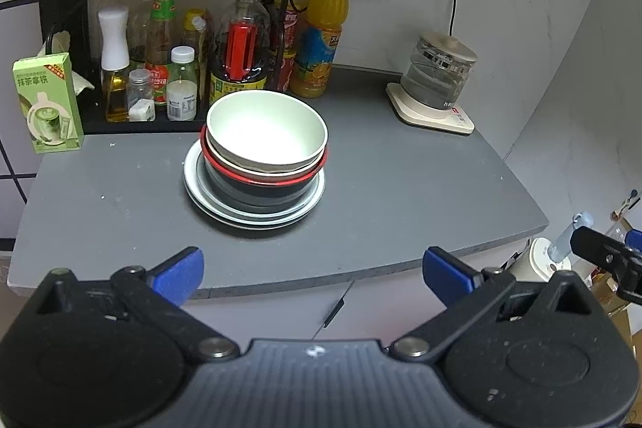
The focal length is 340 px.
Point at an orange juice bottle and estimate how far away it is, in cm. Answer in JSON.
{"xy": [323, 36], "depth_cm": 64.5}
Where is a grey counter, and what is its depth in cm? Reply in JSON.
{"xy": [408, 184], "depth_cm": 61.0}
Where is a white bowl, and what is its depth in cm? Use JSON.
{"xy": [267, 128], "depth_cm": 49.0}
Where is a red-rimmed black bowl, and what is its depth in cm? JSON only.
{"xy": [260, 187], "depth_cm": 38.7}
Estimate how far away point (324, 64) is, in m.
0.692
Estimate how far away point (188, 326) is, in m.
0.065
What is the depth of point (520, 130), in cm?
122.4
